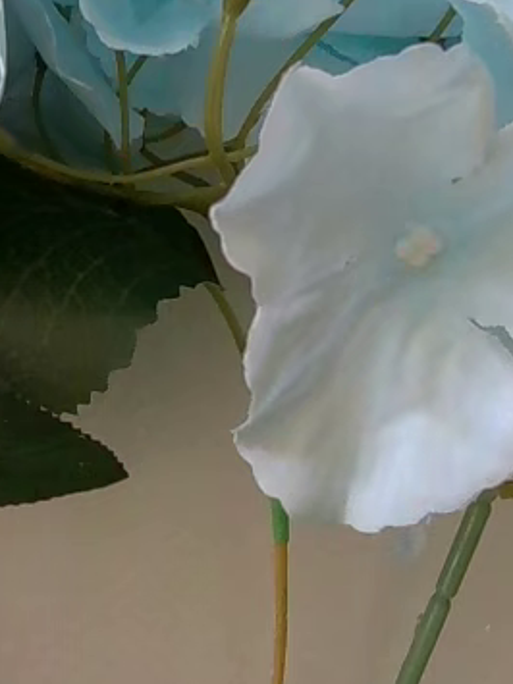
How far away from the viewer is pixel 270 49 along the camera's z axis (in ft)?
0.404

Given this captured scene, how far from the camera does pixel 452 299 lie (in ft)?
0.317

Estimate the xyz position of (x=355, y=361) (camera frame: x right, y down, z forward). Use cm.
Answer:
(1.2, 0.2, 9.8)

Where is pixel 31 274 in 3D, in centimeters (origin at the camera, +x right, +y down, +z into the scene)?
(-3.6, -1.1, 11.9)

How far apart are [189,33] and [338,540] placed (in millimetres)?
150

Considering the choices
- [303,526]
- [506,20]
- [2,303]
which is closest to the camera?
[506,20]

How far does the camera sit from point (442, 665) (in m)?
0.239

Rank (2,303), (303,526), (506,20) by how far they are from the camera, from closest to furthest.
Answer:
(506,20), (2,303), (303,526)

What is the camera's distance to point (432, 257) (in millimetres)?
94

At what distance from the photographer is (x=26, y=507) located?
0.613 feet

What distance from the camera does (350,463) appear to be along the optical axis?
0.330ft

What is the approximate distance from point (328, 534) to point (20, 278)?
0.420ft

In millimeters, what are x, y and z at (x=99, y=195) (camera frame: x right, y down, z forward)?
(-29, -27, 135)

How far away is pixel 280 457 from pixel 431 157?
1.63 inches

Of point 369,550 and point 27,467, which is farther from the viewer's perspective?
point 369,550

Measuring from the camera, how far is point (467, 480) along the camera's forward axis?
9.8cm

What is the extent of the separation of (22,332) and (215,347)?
75 mm

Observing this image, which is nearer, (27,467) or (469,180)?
(469,180)

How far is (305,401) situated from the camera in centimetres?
9.8

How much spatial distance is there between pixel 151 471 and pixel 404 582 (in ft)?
0.278

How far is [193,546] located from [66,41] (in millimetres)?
135

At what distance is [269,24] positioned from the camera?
4.49 inches

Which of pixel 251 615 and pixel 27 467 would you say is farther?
pixel 251 615
